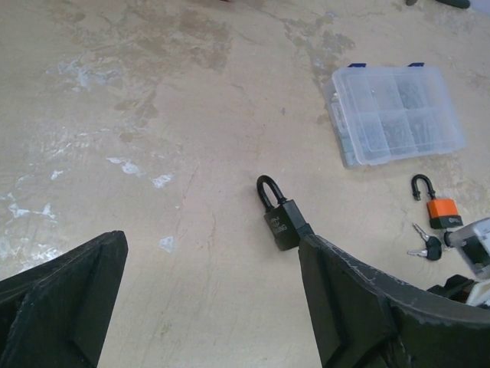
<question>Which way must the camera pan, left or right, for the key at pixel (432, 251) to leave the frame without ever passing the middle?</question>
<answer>Left</answer>
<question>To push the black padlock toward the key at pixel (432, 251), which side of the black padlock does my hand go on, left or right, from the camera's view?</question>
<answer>Left</answer>
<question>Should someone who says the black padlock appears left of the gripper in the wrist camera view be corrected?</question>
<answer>Yes</answer>
